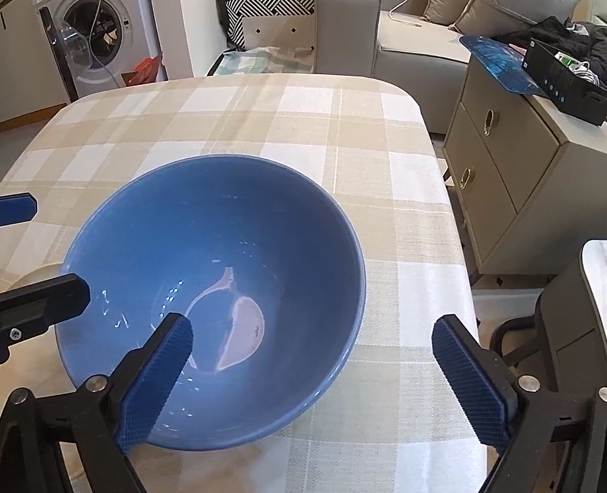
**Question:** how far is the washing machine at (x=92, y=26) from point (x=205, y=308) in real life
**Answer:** Estimated: 138.8 centimetres.

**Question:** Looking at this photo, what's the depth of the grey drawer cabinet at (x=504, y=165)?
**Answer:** Close to 51.2 centimetres.

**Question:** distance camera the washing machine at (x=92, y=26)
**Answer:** Around 83.8 centimetres.

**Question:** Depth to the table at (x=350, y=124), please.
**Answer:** Approximately 38.1 centimetres.

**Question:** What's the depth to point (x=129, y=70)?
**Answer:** Maybe 104.5 centimetres.

